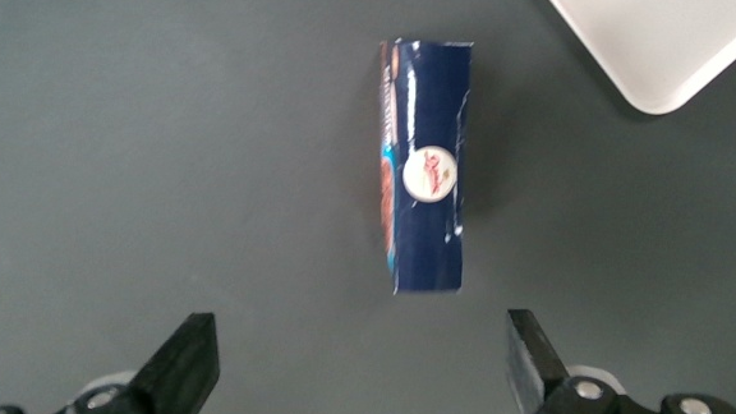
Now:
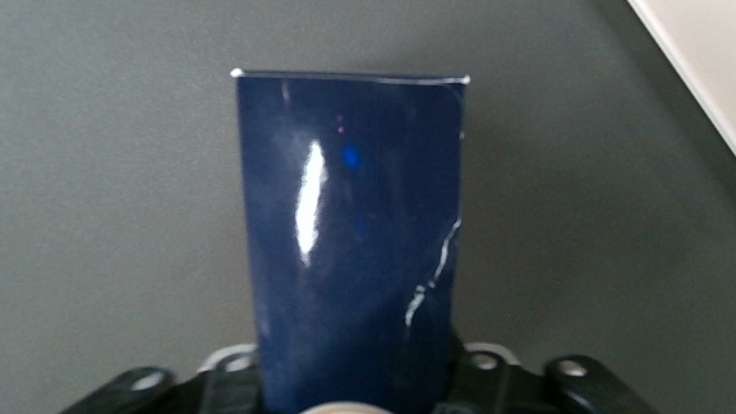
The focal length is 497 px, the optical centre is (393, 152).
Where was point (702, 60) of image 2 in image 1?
[587, 23]
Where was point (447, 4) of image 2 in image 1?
[450, 1]
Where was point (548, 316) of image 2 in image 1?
[512, 166]
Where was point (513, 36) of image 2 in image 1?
[485, 16]
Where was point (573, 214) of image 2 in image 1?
[522, 110]
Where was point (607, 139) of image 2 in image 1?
[539, 68]
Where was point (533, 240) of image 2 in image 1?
[502, 125]
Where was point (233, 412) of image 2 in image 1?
on the gripper
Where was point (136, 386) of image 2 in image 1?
on the gripper
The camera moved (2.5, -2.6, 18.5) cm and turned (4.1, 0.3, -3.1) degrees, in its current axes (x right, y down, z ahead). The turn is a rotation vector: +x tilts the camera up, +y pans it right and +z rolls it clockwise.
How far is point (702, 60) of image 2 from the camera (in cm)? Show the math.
In image 1: (587, 23)
Lens distortion: small
With the camera's turn undone = (587, 23) rotated by (-4.1, -0.3, 3.1) degrees = (587, 71)
Disparity in x = 587 - 702 = -115 px
Pixels from centre = 587 - 393 = 194 px
Depth = (focal length * move right - pixels from centre * move ahead) / disparity = (497 * 2.5 - 194 * 18.5) / (-115) = (1242.5 - 3589) / (-115) = -2346.5 / (-115) = 20.4 cm
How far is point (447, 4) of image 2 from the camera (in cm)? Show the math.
In image 1: (450, 1)
Lens distortion: small
With the camera's turn undone = (450, 1) rotated by (-4.1, -0.3, 3.1) degrees = (453, 42)
Disparity in y = 42 - 4 = 38 px
Pixels from centre = 42 - 152 = -110 px
Depth = (focal length * move down - pixels from centre * move ahead) / disparity = (497 * (-2.6) - (-110) * 18.5) / 38 = (-1292.2 - (-2035)) / 38 = 742.8 / 38 = 19.5 cm
